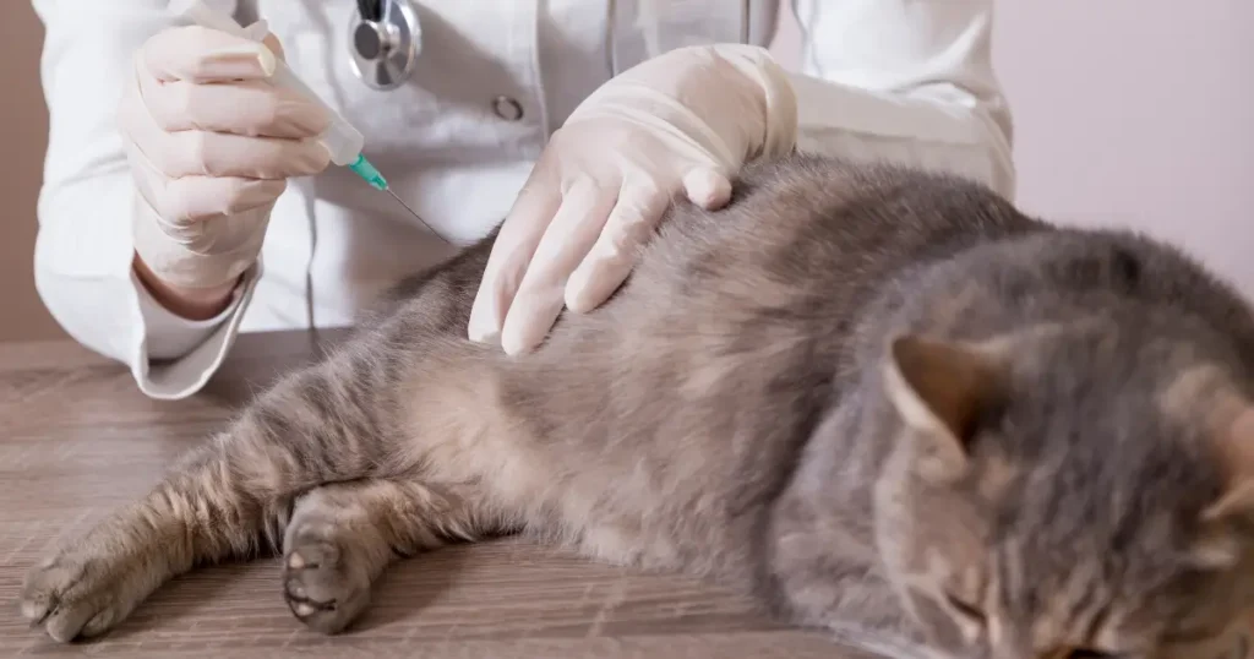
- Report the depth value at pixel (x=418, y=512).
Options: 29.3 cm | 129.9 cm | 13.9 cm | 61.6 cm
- 61.6 cm
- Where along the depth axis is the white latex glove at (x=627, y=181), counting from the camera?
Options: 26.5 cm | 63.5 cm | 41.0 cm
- 63.5 cm
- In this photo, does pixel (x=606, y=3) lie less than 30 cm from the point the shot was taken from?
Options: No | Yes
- No
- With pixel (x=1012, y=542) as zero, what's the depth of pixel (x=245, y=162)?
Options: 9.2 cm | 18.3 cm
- 18.3 cm
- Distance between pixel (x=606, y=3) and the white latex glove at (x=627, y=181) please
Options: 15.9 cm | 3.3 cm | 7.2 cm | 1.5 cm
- 15.9 cm
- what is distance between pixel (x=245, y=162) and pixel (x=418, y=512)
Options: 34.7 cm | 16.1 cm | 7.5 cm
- 16.1 cm
